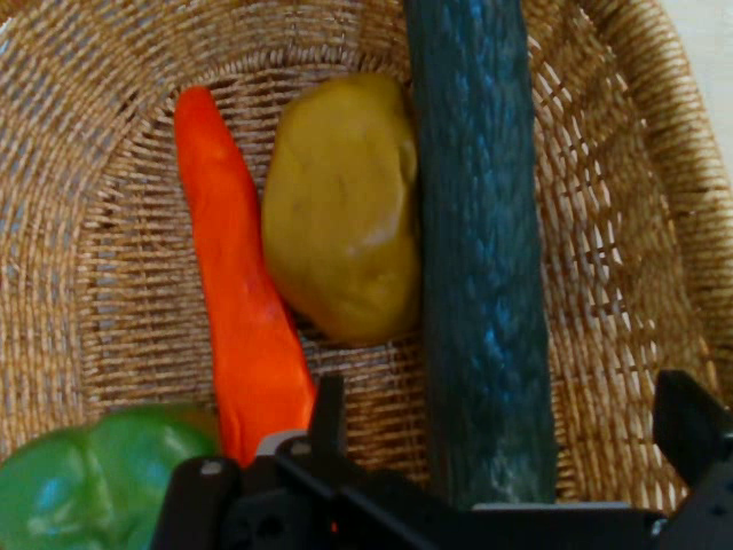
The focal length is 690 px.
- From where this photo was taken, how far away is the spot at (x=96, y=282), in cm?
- About 27.4 centimetres
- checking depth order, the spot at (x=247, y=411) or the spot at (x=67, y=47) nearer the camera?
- The spot at (x=247, y=411)
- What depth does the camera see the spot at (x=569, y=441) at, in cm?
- About 24.2 centimetres
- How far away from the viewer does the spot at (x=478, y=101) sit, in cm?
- About 20.0 centimetres
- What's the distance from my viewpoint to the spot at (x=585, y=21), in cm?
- About 22.2 centimetres
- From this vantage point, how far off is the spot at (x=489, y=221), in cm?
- About 20.0 centimetres
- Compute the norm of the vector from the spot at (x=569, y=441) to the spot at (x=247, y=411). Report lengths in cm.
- About 11.1 centimetres
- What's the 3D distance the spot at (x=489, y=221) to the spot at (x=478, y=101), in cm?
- About 3.5 centimetres
